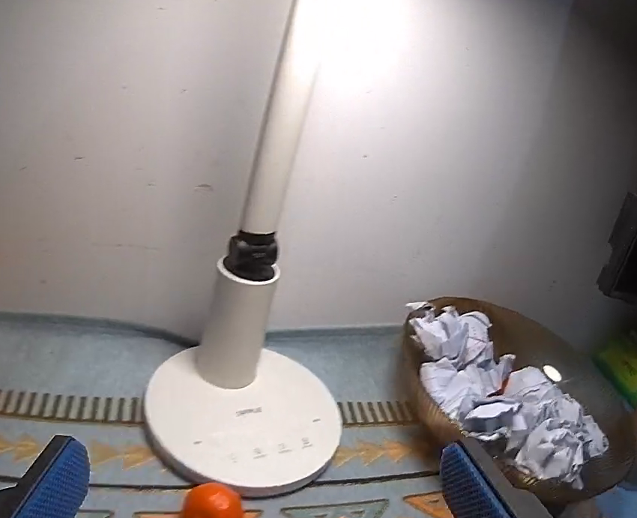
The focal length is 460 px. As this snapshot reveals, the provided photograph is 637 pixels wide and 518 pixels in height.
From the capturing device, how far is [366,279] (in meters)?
0.454

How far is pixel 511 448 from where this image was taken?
0.316 meters

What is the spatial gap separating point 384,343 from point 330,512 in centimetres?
21.9

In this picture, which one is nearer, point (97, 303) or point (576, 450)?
point (576, 450)

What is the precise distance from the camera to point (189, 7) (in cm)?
29.7

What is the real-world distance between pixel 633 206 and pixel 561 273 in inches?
6.18

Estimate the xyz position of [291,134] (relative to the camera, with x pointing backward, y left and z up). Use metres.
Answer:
(-0.289, 0.016, 0.080)

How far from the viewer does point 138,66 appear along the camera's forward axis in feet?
1.007

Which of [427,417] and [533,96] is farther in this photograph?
[533,96]

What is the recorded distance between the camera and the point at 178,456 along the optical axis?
28.2cm

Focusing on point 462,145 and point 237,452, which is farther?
point 462,145

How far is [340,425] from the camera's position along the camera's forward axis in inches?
14.03

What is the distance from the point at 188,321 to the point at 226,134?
0.585ft

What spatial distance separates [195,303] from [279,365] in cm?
9.6

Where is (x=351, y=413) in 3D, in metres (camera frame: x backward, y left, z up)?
(-0.396, -0.032, -0.137)

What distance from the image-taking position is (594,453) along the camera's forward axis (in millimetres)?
338

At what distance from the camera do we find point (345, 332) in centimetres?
47.4
